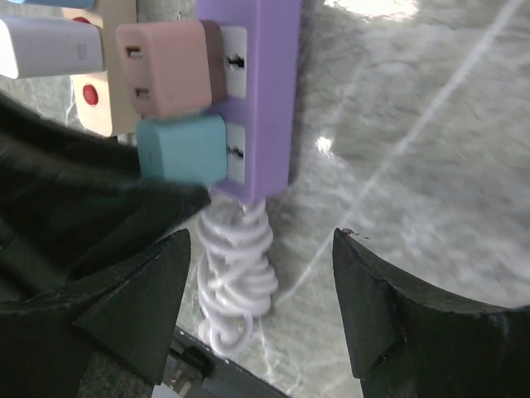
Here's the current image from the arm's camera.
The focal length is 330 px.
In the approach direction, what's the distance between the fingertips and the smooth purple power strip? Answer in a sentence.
In the gripper's forward direction, the gap from the tips to the smooth purple power strip measures 0.080 m.
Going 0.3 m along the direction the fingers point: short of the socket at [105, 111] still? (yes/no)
No.
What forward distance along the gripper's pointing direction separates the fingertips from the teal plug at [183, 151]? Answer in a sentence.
Along the gripper's pointing direction, the teal plug at [183, 151] lies ahead of the fingertips by 0.045 m.
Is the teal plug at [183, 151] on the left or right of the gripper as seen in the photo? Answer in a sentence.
From the hand's current position, the teal plug at [183, 151] is to the left.
